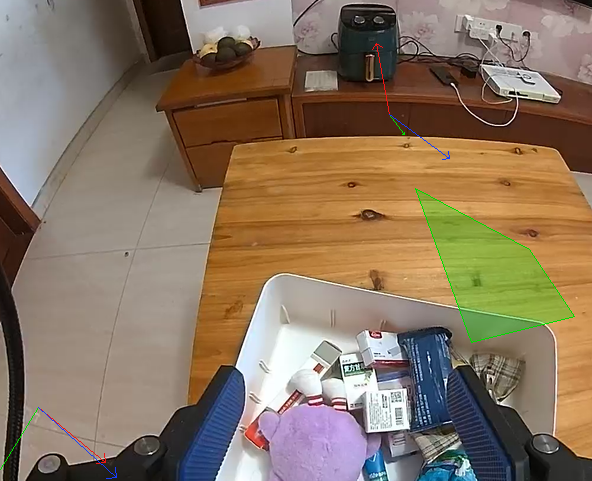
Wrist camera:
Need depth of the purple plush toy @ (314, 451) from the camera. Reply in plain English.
Looks like 28 cm.
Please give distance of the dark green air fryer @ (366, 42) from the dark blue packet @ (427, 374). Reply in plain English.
Estimated: 120 cm.
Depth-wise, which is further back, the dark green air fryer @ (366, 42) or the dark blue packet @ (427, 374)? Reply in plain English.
The dark green air fryer is more distant.
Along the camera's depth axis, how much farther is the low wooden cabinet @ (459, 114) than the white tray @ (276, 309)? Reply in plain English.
It's 89 cm farther away.
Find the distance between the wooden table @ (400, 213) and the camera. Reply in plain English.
That's 53 cm.
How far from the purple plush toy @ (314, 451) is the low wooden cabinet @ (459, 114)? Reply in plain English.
Roughly 137 cm.
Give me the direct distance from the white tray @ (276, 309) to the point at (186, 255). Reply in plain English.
Estimated: 99 cm.
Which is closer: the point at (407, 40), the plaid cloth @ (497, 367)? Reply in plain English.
That would be the plaid cloth @ (497, 367).
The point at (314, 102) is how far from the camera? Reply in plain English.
127 cm, roughly.
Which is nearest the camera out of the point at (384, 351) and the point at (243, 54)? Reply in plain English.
It's the point at (384, 351).
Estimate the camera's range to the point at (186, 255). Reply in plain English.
Roughly 131 cm from the viewpoint.
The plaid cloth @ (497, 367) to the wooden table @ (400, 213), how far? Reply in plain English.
Roughly 27 cm in a straight line.
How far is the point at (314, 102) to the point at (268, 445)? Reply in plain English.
Roughly 119 cm.
